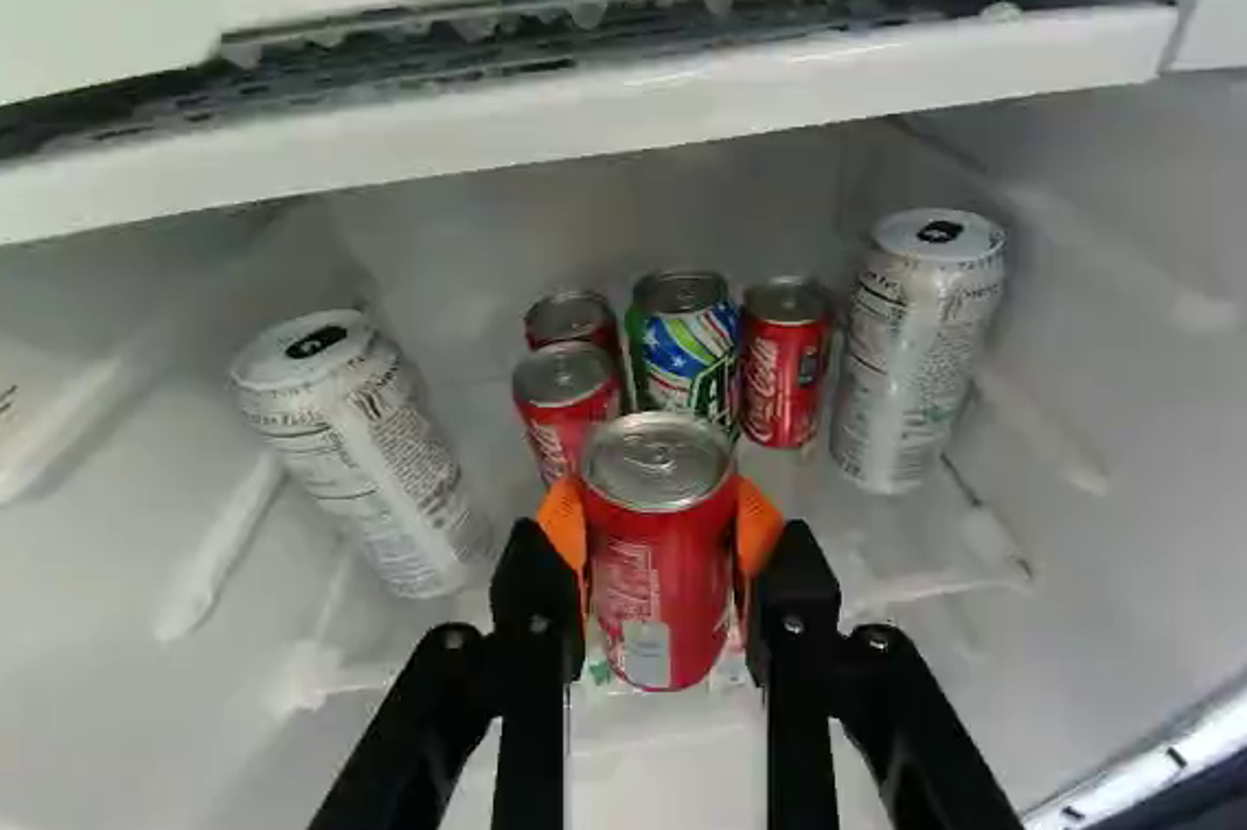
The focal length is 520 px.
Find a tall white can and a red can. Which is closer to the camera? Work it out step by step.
Tall white can: at (378, 456), depth ≈ 23.2 cm
Red can: at (658, 627), depth ≈ 19.3 cm
Compare the depths: 19.3 < 23.2
Closer to the camera: red can
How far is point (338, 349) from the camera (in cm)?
22.1
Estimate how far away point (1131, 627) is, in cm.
21.5
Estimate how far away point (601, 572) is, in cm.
18.5
